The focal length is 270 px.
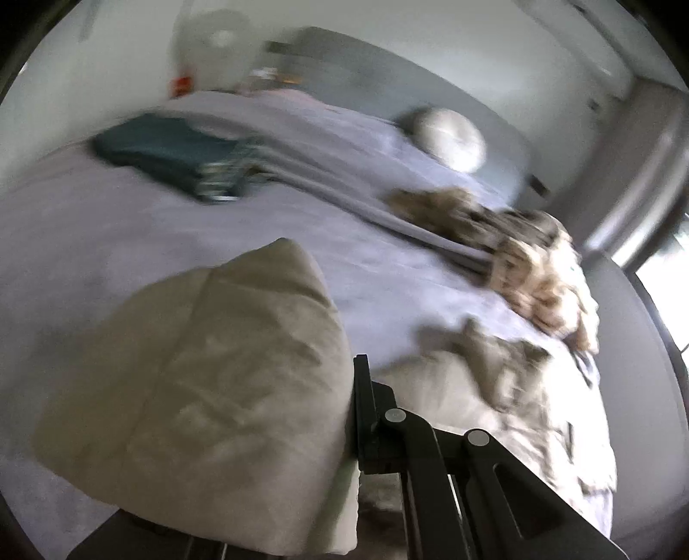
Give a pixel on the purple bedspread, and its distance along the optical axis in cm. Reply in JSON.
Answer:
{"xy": [129, 224], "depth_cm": 23.5}

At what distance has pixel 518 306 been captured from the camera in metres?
0.565

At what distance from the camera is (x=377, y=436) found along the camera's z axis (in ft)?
0.242

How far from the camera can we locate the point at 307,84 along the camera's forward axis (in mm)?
1133

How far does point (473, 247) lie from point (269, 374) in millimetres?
526

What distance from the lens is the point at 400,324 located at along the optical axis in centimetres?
34.4

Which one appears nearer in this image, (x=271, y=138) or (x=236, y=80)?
(x=271, y=138)

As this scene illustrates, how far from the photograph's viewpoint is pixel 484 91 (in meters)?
1.005

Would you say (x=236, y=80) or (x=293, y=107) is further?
(x=236, y=80)

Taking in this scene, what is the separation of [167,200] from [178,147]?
0.367 ft

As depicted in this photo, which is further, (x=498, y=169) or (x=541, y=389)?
(x=498, y=169)

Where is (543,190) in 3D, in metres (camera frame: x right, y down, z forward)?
(1.260, -0.654, 1.236)

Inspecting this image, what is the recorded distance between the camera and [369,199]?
504 mm

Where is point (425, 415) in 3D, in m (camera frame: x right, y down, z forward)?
(0.084, 0.126, 0.246)

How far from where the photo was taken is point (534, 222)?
1.627ft

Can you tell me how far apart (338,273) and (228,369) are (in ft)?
0.900

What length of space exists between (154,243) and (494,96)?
168.9 cm

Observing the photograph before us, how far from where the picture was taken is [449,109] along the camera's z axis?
42.90 inches
